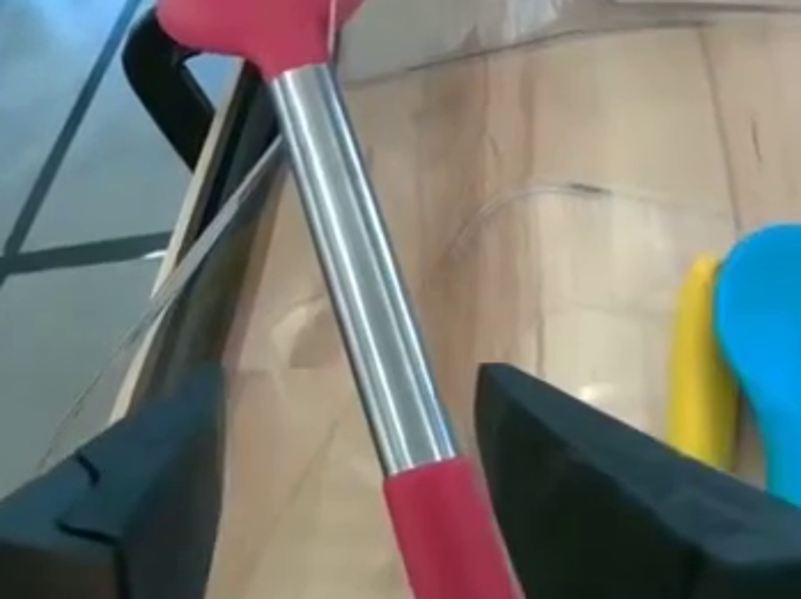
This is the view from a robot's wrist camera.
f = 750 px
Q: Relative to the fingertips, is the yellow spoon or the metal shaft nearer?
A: the metal shaft
